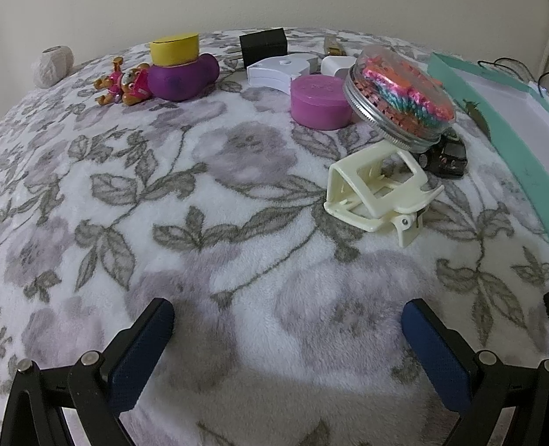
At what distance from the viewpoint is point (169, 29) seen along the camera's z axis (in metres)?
0.440

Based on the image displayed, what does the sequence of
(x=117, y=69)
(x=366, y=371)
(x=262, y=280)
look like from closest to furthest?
(x=366, y=371), (x=262, y=280), (x=117, y=69)

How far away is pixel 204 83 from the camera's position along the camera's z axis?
0.738ft

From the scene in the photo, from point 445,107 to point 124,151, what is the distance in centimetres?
22.5

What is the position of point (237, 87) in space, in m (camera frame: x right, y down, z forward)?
(-0.037, -0.131, 0.236)

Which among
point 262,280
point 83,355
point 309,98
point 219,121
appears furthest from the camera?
point 219,121

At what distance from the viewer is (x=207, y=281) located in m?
0.118

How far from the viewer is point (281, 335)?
10.3 centimetres

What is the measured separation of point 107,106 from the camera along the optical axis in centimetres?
24.5

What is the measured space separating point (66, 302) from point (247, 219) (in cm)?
11.3

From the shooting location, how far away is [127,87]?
221mm

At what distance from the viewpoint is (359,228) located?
0.133 m

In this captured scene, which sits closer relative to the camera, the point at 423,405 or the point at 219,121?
the point at 423,405

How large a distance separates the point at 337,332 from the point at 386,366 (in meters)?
0.026

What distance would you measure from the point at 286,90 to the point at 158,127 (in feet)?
0.380

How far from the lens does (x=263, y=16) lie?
42.0 cm

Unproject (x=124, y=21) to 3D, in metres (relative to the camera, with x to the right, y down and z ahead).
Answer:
(-0.349, -0.459, 0.414)

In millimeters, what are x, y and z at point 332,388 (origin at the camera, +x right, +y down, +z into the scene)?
(22, 64, 88)

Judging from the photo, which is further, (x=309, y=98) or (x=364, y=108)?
(x=309, y=98)

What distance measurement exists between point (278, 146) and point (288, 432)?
16.1 centimetres

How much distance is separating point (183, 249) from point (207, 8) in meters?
0.537

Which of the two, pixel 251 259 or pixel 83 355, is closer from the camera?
pixel 83 355

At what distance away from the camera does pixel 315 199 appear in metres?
0.146
